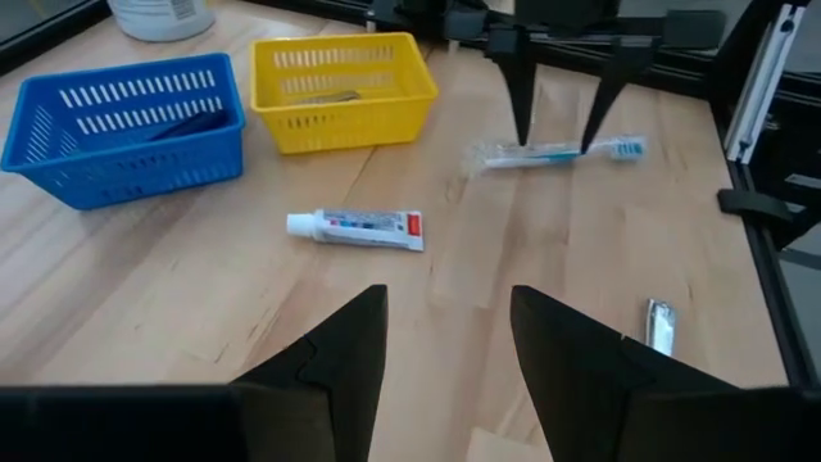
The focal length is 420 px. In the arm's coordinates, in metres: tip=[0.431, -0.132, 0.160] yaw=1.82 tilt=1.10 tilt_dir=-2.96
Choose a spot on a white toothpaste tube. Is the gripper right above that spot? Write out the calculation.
White toothpaste tube: at (355, 227)
Spot straight below the gripper: below the image
Error right in the image ~ -0.037 m
Error up in the image ~ 0.150 m
Image right, in the arm's axes = (cos(yaw), sin(yaw)) = (cos(1.82), sin(1.82)) = (-0.247, 0.969)
Image up, in the arm's axes = (-sin(yaw), cos(yaw)) = (-0.969, -0.247)
Move = error right * image right + error up * image up = -0.037 * (-0.247, 0.969) + 0.150 * (-0.969, -0.247) = (-0.136, -0.073) m
New position = tip + move = (0.431, -0.132) + (-0.136, -0.073) = (0.295, -0.205) m
Length of the move = sqrt((-0.136)**2 + (-0.073)**2) = 0.154 m
Lined up (within 0.02 m)? 0.154 >= 0.02, so no
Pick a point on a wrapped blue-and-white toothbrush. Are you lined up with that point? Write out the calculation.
Wrapped blue-and-white toothbrush: at (558, 154)
Spot straight below the gripper: below the image
Error right in the image ~ 0.139 m
Error up in the image ~ 0.256 m
Image right, in the arm's axes = (cos(yaw), sin(yaw)) = (cos(1.82), sin(1.82)) = (-0.247, 0.969)
Image up, in the arm's axes = (-sin(yaw), cos(yaw)) = (-0.969, -0.247)
Move = error right * image right + error up * image up = 0.139 * (-0.247, 0.969) + 0.256 * (-0.969, -0.247) = (-0.282, 0.071) m
New position = tip + move = (0.431, -0.132) + (-0.282, 0.071) = (0.149, -0.061) m
Length of the move = sqrt((-0.282)**2 + 0.071**2) = 0.291 m
Lined up (within 0.02 m)? 0.291 >= 0.02, so no
